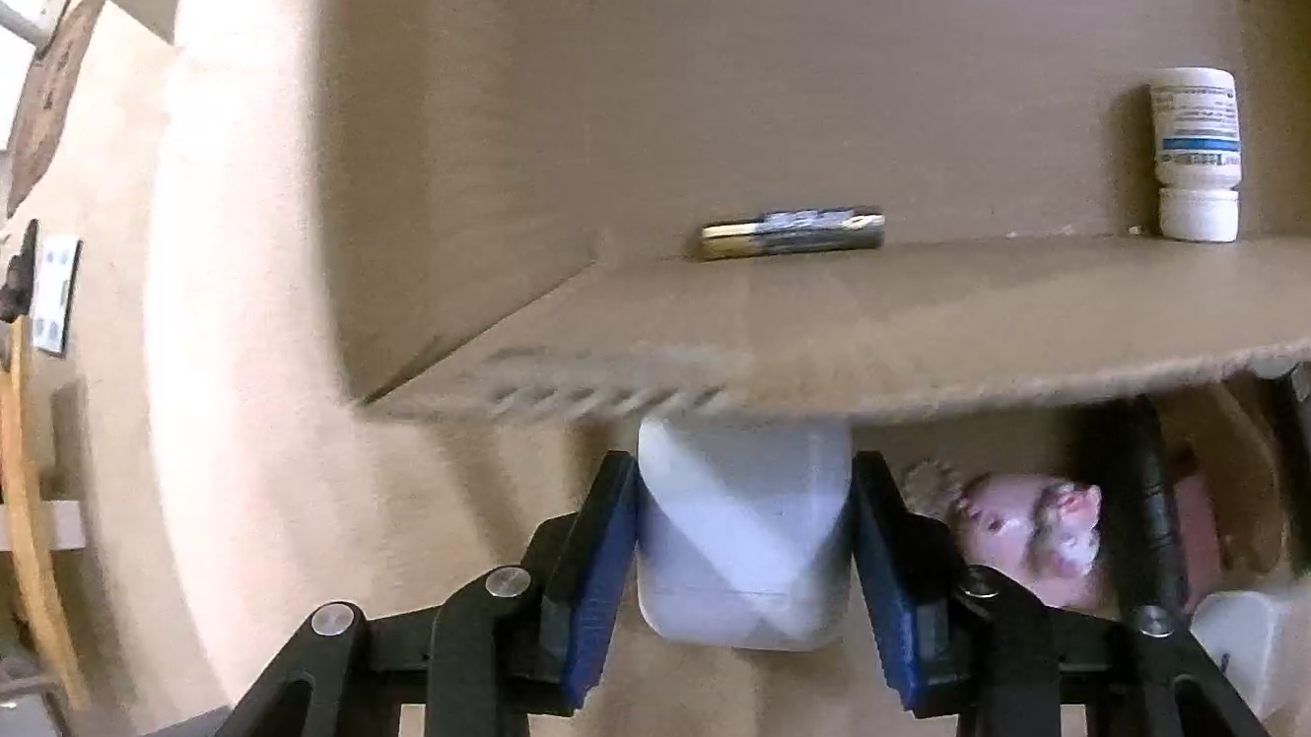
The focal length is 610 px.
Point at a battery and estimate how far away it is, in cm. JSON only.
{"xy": [794, 234], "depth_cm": 14.1}
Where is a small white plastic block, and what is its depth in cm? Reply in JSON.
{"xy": [744, 542], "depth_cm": 10.4}
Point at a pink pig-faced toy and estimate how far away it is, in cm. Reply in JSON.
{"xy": [1029, 539], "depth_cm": 12.0}
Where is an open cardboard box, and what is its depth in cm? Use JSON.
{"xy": [946, 316], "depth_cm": 7.7}
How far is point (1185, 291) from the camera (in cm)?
8.2
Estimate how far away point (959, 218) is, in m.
0.146
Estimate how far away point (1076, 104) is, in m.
0.142
